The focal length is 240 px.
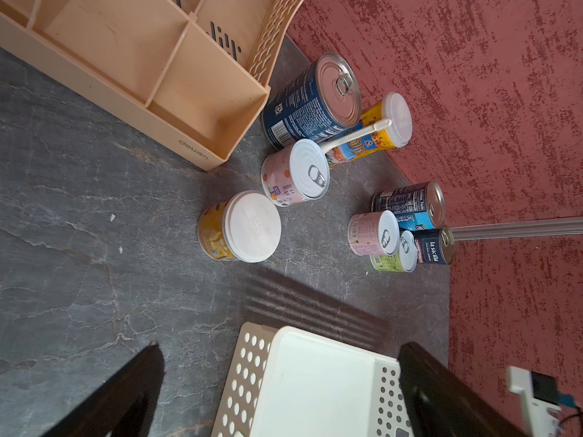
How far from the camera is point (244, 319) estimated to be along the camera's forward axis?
0.989ft

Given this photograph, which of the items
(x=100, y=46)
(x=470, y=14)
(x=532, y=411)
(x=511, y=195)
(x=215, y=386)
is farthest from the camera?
(x=511, y=195)

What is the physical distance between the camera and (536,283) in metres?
0.71

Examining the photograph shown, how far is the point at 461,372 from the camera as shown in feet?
2.43

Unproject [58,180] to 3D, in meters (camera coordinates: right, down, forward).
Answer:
(-0.197, -0.030, 0.198)

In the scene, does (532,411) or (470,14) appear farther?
(470,14)

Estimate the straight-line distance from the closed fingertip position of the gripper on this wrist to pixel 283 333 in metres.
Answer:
0.15

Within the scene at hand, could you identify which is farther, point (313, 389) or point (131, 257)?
point (313, 389)

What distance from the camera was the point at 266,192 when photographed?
0.34 m

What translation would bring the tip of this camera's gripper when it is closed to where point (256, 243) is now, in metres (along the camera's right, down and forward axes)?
(-0.030, -0.027, 0.142)

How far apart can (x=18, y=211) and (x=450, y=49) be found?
22.77 inches

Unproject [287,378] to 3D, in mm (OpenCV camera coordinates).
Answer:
(-7, 203, 333)

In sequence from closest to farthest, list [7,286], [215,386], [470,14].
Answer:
1. [7,286]
2. [215,386]
3. [470,14]

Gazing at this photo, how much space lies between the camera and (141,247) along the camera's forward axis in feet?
0.77

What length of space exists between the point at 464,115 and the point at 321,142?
13.36 inches

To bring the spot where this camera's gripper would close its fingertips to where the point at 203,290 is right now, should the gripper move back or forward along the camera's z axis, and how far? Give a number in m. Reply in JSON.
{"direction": "forward", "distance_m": 0.176}

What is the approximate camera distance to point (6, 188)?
0.580 feet

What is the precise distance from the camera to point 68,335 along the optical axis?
0.631 feet

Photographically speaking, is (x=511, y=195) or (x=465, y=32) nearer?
(x=465, y=32)

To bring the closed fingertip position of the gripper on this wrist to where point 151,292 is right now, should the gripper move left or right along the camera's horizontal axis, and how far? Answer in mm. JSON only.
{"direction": "left", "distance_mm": 135}

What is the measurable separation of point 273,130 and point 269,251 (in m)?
0.18

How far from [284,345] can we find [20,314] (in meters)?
0.27

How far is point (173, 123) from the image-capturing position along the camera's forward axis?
0.853ft

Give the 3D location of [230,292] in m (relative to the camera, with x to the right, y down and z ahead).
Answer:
(-0.074, 0.084, 0.293)

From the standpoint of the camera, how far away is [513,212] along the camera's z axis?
0.74 meters

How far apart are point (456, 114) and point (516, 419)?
710mm

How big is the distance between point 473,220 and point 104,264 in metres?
0.97
